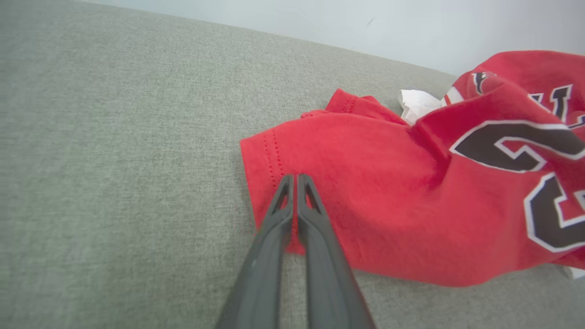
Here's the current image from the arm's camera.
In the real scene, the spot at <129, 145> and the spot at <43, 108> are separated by 56 millimeters, point to point.
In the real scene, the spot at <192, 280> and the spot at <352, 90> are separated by 193 millimeters, point to point.
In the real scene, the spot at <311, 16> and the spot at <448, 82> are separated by 255 millimeters, point to point.
